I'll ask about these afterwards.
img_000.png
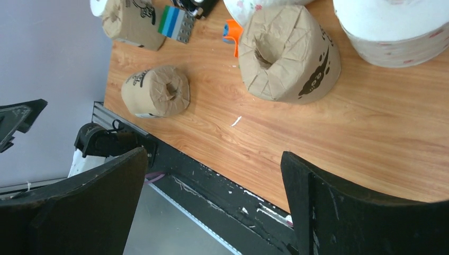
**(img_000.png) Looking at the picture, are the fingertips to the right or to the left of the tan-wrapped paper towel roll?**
right

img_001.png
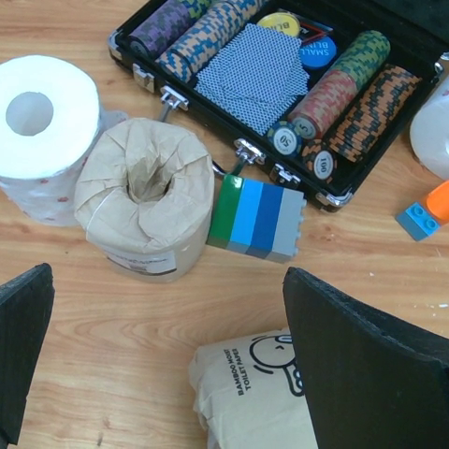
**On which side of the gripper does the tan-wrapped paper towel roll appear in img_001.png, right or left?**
left

